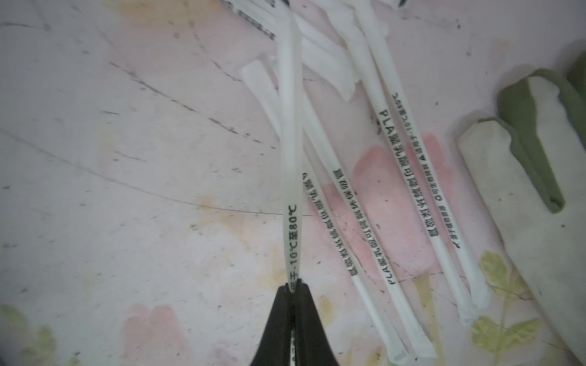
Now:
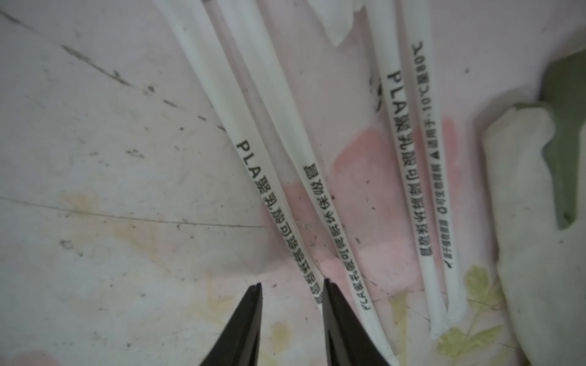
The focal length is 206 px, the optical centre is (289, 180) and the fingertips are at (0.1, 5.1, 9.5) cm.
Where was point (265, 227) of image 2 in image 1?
[311, 215]
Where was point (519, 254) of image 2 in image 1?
[521, 235]
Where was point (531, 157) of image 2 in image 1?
[499, 154]
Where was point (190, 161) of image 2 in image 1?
[266, 173]
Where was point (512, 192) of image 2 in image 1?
[490, 180]
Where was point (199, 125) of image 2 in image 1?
[271, 151]
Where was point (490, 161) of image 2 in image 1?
[467, 159]
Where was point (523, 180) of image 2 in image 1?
[497, 171]
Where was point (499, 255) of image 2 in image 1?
[502, 237]
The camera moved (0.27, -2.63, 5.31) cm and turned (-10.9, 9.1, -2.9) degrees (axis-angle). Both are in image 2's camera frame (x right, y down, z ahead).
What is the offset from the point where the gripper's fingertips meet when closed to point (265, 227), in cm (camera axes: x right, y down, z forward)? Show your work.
Same point in image 1: (311, 215)
Lens distortion: small
Without the rotation = (311, 215) rotated by (10.9, -9.1, 2.9) degrees = (277, 176)
Disparity in y = 176 - 227 = -51 px
Pixels from centre = 176 - 180 = -4 px
Depth = (focal length * move down - pixels from centre * move ahead) / disparity = (206 * (-2.63) - (-4) * 5.31) / (-51) = (-541.78 - (-21.24)) / (-51) = -520.54 / (-51) = 10.2 cm
Right of the camera = (x - centre x) * depth / focal length = (265 - 289) * 10.2 / 206 = -1.2 cm
Down from the camera = (y - centre y) * depth / focal length = (227 - 180) * 10.2 / 206 = 2.3 cm
Offset = (right, down, depth) - fingertips = (-1.2, 2.3, 10.2) - (0.1, 5.1, 9.5) = (-1.3, -2.8, 0.7) cm
Between the fingers? no
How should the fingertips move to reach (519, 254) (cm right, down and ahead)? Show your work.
Same point in image 1: (521, 235)
Lens distortion: small
Without the rotation = (521, 235) rotated by (10.9, -9.1, 2.9) degrees = (450, 199)
Disparity in x = 450 - 519 = -69 px
Pixels from centre = 450 - 289 = 161 px
Depth = (focal length * move right - pixels from centre * move ahead) / disparity = (206 * 0.27 - 161 * 5.31) / (-69) = (55.62 - 854.91) / (-69) = -799.29 / (-69) = 11.6 cm
Right of the camera ≈ 13.1 cm
Down from the camera ≈ 4.0 cm
Offset = (right, down, depth) - fingertips = (13.1, 4.0, 11.6) - (0.1, 5.1, 9.5) = (13.0, -1.1, 2.1) cm
Between the fingers? no
